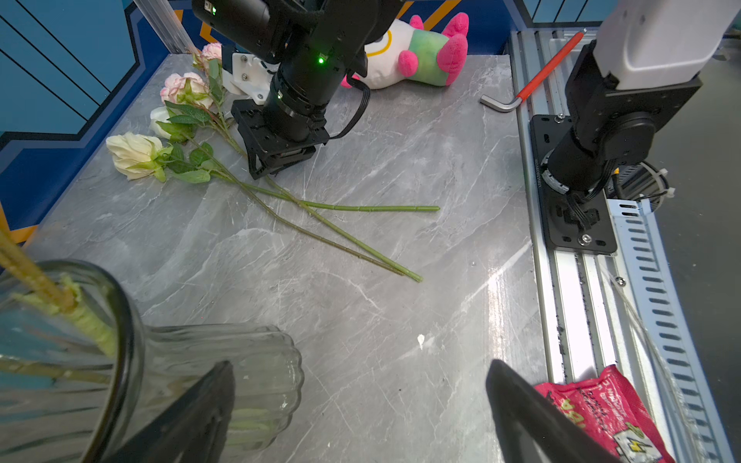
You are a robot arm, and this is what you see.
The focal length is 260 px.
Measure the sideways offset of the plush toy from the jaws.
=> 84 millimeters right.
